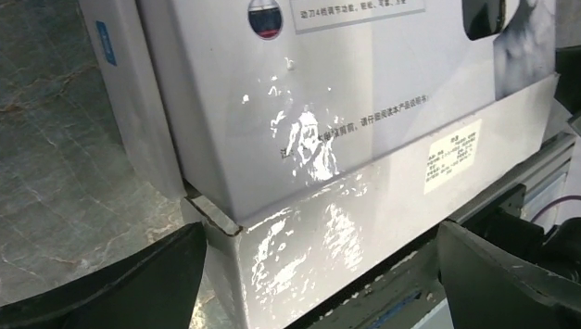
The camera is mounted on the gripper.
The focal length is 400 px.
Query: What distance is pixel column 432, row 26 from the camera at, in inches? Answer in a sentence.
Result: The depth of pixel column 432, row 26 is 7.1 in.
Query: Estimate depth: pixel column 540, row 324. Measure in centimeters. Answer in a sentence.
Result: Relative to the camera, pixel column 540, row 324 sits at a depth of 7.2 cm.
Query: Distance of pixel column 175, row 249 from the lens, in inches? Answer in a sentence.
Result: The range from the camera to pixel column 175, row 249 is 4.7 in.
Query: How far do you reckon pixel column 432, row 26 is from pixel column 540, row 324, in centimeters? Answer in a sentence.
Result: Pixel column 432, row 26 and pixel column 540, row 324 are 14.5 cm apart.
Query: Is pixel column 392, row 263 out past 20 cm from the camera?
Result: yes
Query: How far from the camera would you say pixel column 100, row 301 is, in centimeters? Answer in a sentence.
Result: The depth of pixel column 100, row 301 is 8.0 cm.
